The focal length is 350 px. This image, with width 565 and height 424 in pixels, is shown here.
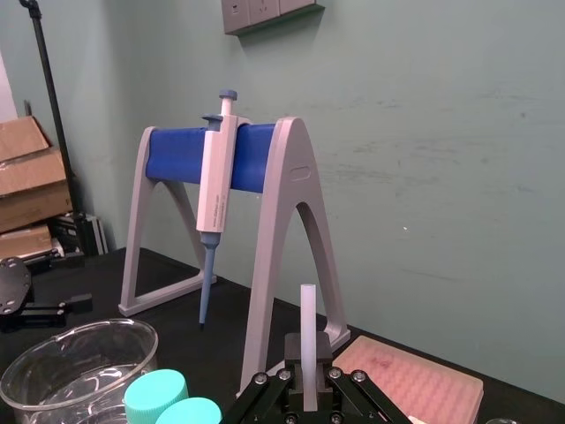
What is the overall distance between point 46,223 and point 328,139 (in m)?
1.506

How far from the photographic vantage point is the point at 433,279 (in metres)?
0.664

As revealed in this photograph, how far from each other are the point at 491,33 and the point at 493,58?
0.037 metres

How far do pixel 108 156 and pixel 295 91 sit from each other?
1.005 m

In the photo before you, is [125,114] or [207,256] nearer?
[207,256]

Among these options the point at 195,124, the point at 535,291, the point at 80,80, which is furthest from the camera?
the point at 80,80

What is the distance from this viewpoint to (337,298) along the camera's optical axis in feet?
1.369

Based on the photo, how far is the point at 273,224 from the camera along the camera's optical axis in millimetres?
317

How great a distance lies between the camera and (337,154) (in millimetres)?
734

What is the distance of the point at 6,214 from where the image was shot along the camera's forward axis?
4.891 feet

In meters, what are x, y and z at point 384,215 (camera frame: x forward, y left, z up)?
(0.699, -0.198, 0.003)

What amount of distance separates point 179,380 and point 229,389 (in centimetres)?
18.2

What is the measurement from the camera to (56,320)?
0.334m

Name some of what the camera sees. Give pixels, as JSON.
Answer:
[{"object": "rod", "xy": [308, 328]}]

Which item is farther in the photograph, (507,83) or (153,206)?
(153,206)

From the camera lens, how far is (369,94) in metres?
0.661

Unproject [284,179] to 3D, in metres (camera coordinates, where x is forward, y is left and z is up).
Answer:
(0.316, 0.001, 0.034)

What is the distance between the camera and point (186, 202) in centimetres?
56.8
